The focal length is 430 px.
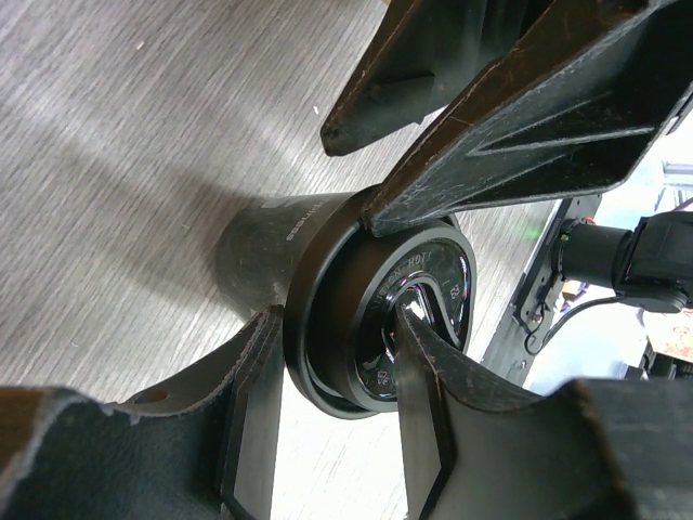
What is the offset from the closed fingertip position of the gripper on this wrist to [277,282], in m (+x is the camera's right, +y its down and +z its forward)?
(-0.023, -0.011, 0.014)

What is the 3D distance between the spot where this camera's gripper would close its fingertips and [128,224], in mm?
103

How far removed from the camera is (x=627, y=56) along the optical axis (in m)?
0.107

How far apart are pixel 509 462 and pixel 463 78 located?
0.425 feet

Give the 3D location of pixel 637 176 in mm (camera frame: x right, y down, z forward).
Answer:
(410, -122, 595)

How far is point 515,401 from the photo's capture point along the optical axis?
68mm

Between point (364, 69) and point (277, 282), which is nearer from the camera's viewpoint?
point (364, 69)

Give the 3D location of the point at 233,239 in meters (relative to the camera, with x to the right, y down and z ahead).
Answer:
(-0.054, -0.011, 0.202)

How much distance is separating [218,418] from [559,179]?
0.120 metres

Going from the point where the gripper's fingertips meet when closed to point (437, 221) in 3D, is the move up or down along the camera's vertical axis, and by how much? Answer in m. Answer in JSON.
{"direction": "up", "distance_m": 0.032}

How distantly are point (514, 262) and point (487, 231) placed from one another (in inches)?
2.63

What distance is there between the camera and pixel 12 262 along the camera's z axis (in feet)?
0.519

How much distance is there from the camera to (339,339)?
0.132m

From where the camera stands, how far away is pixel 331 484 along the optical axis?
30.4 cm

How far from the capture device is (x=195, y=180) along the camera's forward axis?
19.7 cm

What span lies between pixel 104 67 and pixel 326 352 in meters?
0.141

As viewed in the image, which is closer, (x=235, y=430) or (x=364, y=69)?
(x=235, y=430)

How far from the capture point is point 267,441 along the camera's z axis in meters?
0.110

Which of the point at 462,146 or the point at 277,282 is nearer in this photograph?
the point at 462,146

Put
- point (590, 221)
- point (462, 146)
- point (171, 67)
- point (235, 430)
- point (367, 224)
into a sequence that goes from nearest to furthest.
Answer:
point (235, 430) → point (462, 146) → point (367, 224) → point (171, 67) → point (590, 221)

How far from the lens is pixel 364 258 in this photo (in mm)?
132

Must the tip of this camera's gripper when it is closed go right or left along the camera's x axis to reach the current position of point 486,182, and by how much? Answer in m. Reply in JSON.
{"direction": "right", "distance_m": 0.046}

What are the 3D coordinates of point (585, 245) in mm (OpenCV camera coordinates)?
(242, -17, 430)

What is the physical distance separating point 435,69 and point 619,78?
0.171 feet

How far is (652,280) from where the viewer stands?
0.376 metres

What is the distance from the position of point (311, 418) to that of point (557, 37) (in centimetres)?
25.0

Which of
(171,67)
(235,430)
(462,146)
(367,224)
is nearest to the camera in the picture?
(235,430)
